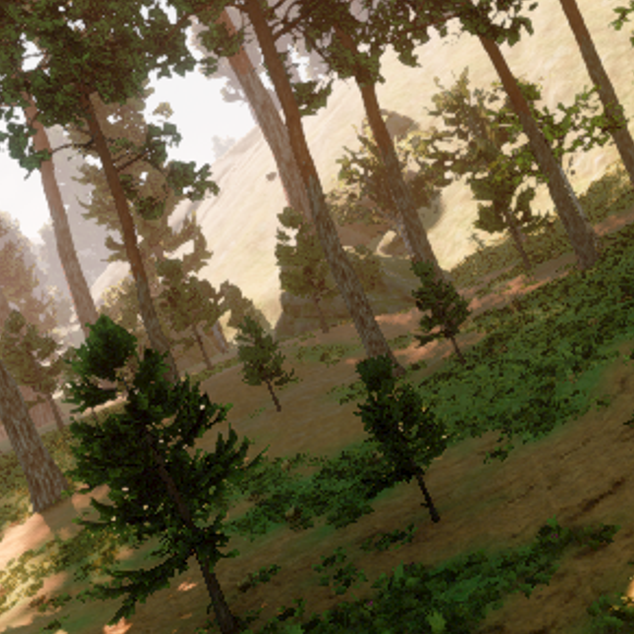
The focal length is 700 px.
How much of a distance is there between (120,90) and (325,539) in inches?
657

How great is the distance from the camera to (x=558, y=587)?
1010 cm

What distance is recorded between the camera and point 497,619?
1014 cm

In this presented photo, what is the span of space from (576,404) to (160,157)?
18.4 m

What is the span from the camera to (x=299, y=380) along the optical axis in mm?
29725

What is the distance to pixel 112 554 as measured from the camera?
21.4 meters

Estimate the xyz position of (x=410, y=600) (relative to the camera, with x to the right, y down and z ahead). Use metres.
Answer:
(1.61, 4.54, 11.77)

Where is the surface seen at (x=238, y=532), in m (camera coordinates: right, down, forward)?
(-1.89, 5.50, 19.26)

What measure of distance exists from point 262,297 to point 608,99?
31.5 meters

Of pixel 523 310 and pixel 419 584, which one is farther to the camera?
pixel 523 310

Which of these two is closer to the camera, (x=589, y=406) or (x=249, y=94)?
(x=589, y=406)

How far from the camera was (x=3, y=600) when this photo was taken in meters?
21.5

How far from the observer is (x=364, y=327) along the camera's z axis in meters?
24.6

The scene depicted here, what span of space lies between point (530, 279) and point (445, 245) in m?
14.9

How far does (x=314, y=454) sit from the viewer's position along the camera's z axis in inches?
890

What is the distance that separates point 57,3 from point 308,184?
1003 centimetres

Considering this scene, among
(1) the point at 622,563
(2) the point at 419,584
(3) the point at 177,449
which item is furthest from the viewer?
(3) the point at 177,449

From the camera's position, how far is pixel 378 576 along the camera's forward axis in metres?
13.5

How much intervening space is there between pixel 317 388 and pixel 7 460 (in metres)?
14.8

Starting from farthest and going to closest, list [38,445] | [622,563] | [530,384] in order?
[38,445], [530,384], [622,563]

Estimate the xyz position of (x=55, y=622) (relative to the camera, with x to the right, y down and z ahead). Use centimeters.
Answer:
(-598, 704, 1814)

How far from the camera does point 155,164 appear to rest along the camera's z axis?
94.0ft

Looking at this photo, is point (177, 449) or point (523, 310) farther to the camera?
point (523, 310)
